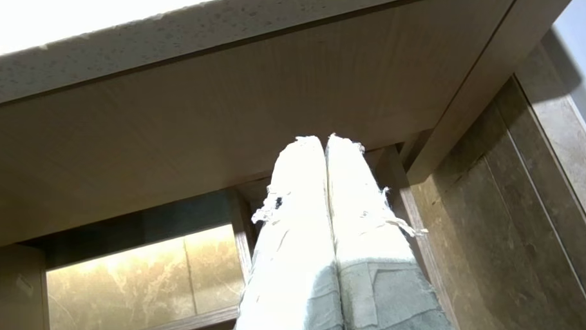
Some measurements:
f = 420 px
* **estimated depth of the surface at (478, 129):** 0.570 metres
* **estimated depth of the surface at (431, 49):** 0.353 metres
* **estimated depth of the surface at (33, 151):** 0.335 metres
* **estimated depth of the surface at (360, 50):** 0.324 metres
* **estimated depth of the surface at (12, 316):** 0.628 metres
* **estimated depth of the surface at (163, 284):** 0.953 metres
